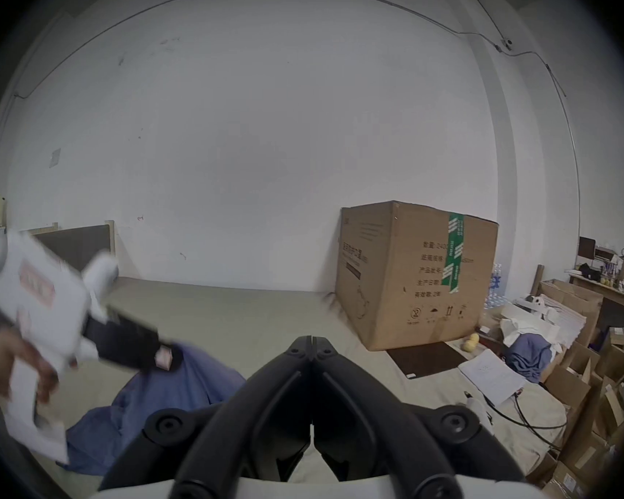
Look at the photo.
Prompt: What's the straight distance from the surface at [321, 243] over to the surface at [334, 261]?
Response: 133 mm

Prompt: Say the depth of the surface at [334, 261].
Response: 1205 mm

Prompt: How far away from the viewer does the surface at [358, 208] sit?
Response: 872 mm

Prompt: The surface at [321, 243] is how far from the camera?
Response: 1179 mm

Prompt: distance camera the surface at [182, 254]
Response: 1078 mm

